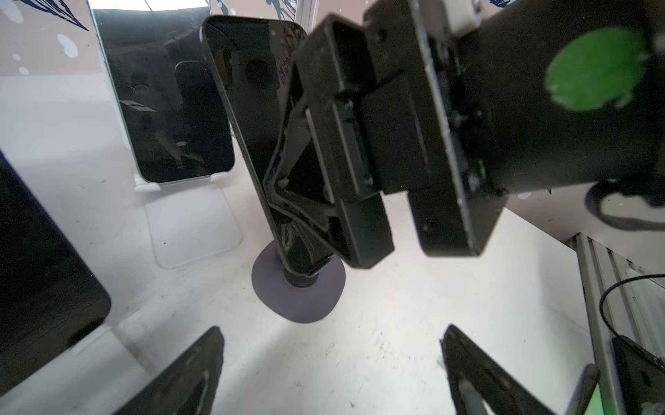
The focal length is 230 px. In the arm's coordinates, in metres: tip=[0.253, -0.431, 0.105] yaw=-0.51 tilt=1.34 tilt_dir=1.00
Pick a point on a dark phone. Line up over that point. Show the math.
Dark phone: pixel (250, 46)
Going straight down, the gripper lands at: (329, 337)
Offset right in the image ≈ -0.062 m
Offset up in the image ≈ 0.120 m
Image right, in the arm's axes = (cos(yaw), sin(yaw)) = (cos(-0.51), sin(-0.51)) = (0.873, -0.488)
Image up, in the arm's axes = (-sin(yaw), cos(yaw)) = (0.488, 0.873)
Move = offset right × image right + offset up × image up = -0.062 × (0.873, -0.488) + 0.120 × (0.488, 0.873) = (0.004, 0.135) m
Target = tip + move = (0.253, -0.431) + (0.004, 0.135) = (0.257, -0.296) m
Distance to move = √(0.004² + 0.135²) = 0.135 m
Lined up to begin with (within 0.02 m)? 0.135 ≥ 0.02, so no
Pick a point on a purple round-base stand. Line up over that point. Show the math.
Purple round-base stand: pixel (306, 304)
Going straight down, the gripper lands at: (329, 337)
Offset right in the image ≈ 0.005 m, ignoring height (the point only appears left of the landing spot because of the viewpoint)
Offset up in the image ≈ 0.060 m
Image right, in the arm's axes = (cos(yaw), sin(yaw)) = (cos(-0.51), sin(-0.51)) = (0.873, -0.488)
Image up, in the arm's axes = (-sin(yaw), cos(yaw)) = (0.488, 0.873)
Move = offset right × image right + offset up × image up = 0.005 × (0.873, -0.488) + 0.060 × (0.488, 0.873) = (0.034, 0.050) m
Target = tip + move = (0.253, -0.431) + (0.034, 0.050) = (0.287, -0.381) m
Distance to move = √(0.034² + 0.050²) = 0.060 m
Lined up to begin with (within 0.02 m)? 0.060 ≥ 0.02, so no
